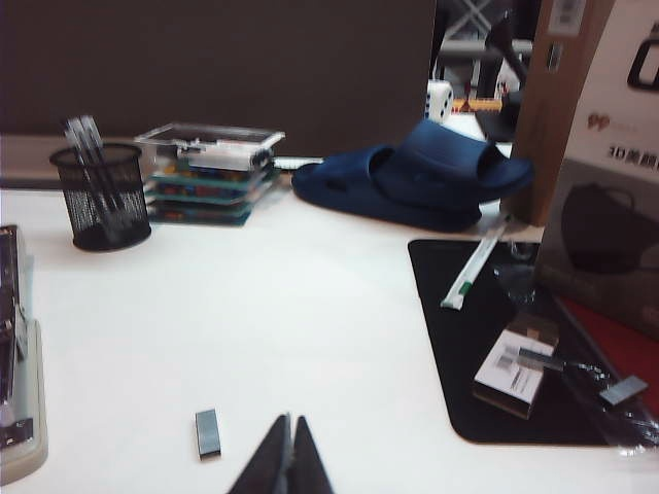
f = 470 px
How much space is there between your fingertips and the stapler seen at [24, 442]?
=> Approximately 26.6 centimetres
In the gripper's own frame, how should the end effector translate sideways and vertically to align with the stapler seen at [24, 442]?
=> 17.9 centimetres left, then 16.4 centimetres down
